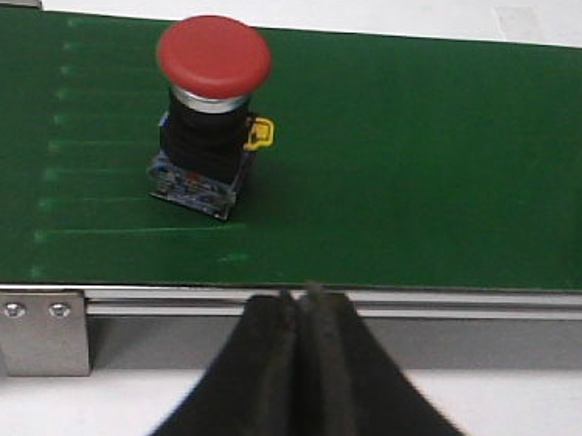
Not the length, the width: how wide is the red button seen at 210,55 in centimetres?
About 3.9 centimeters.
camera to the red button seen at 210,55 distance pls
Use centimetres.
About 25.8 centimeters.
